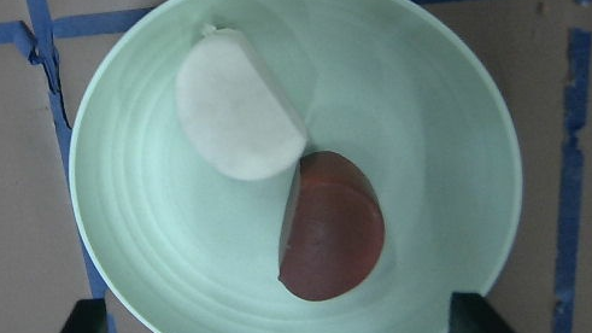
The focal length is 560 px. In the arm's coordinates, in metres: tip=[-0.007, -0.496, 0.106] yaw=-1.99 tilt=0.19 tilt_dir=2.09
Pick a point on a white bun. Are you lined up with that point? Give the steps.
White bun: pixel (236, 118)
Spot straight below the gripper: (284, 170)
Gap right in the picture ≈ -0.019 m
Gap up in the picture ≈ 0.033 m
Picture right, in the arm's axes = (cos(yaw), sin(yaw)) = (cos(-1.99), sin(-1.99)) = (-0.407, -0.913)
Picture up, in the arm's axes = (-sin(yaw), cos(yaw)) = (0.913, -0.407)
Move = gap right × picture right + gap up × picture up = -0.019 × (-0.407, -0.913) + 0.033 × (0.913, -0.407) = (0.038, 0.004) m
Target = tip + move = (-0.007, -0.496) + (0.038, 0.004) = (0.031, -0.492) m
Distance to move = √(0.038² + 0.004²) = 0.038 m
Lined up (within 0.02 m)? 0.038 ≥ 0.02, so no
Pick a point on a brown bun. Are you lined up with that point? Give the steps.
Brown bun: pixel (332, 225)
Spot straight below the gripper: (284, 170)
Gap right in the picture ≈ 0.022 m
Gap up in the picture ≈ -0.009 m
Picture right, in the arm's axes = (cos(yaw), sin(yaw)) = (cos(-1.99), sin(-1.99)) = (-0.407, -0.913)
Picture up, in the arm's axes = (-sin(yaw), cos(yaw)) = (0.913, -0.407)
Move = gap right × picture right + gap up × picture up = 0.022 × (-0.407, -0.913) + (-0.009) × (0.913, -0.407) = (-0.017, -0.016) m
Target = tip + move = (-0.007, -0.496) + (-0.017, -0.016) = (-0.024, -0.512) m
Distance to move = √((-0.017)² + (-0.016)²) = 0.023 m
Lined up (within 0.02 m)? 0.023 ≥ 0.02, so no
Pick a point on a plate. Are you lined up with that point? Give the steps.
Plate: pixel (421, 121)
Spot straight below the gripper: (284, 170)
Gap right in the picture ≈ 0.061 m
Gap up in the picture ≈ 0.027 m
Picture right, in the arm's axes = (cos(yaw), sin(yaw)) = (cos(-1.99), sin(-1.99)) = (-0.407, -0.913)
Picture up, in the arm's axes = (-sin(yaw), cos(yaw)) = (0.913, -0.407)
Move = gap right × picture right + gap up × picture up = 0.061 × (-0.407, -0.913) + 0.027 × (0.913, -0.407) = (0.000, -0.067) m
Target = tip + move = (-0.007, -0.496) + (0.000, -0.067) = (-0.007, -0.563) m
Distance to move = √(0.000² + (-0.067)²) = 0.067 m
Lined up (within 0.02 m)? 0.067 ≥ 0.02, so no
